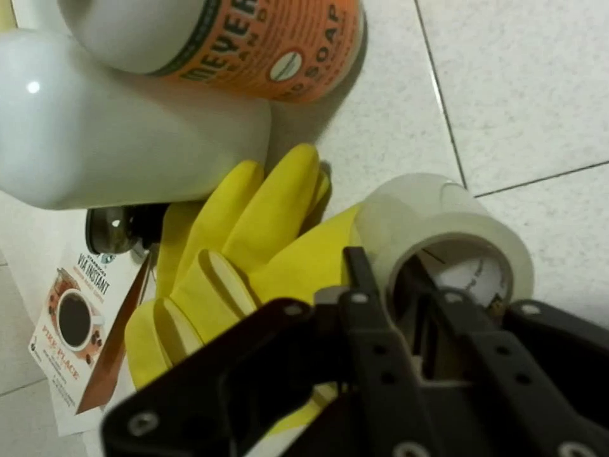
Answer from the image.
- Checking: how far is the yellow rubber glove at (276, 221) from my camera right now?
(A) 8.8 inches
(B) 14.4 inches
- (A) 8.8 inches
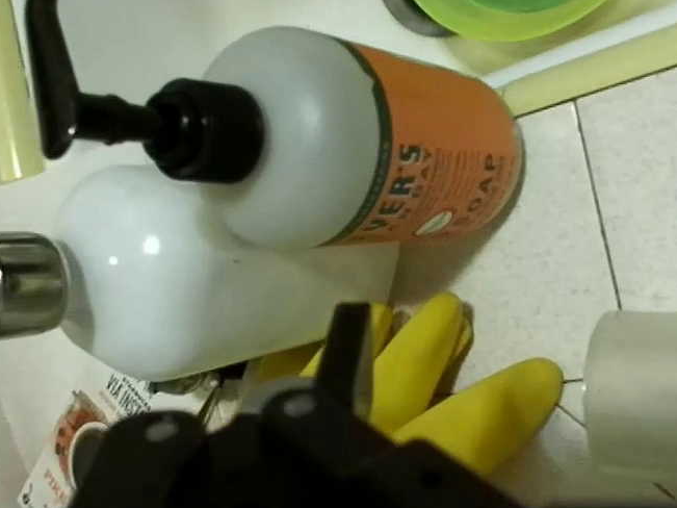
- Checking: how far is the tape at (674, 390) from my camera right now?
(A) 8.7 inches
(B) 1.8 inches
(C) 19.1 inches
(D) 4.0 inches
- (A) 8.7 inches
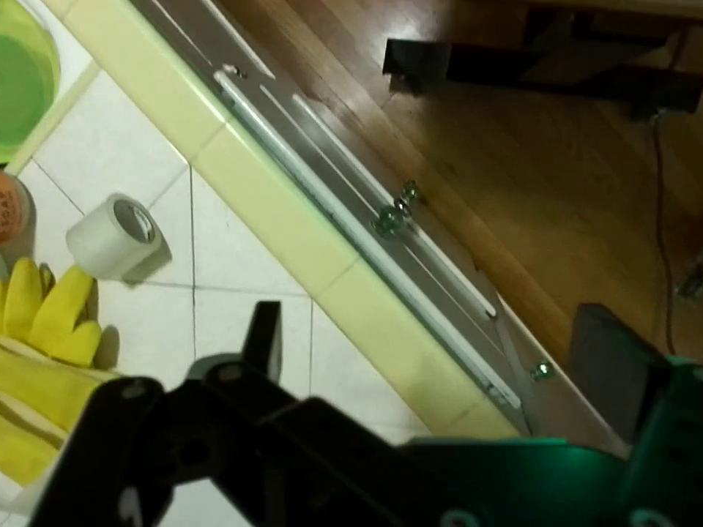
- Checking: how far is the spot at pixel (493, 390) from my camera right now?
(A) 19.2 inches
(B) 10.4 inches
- (A) 19.2 inches
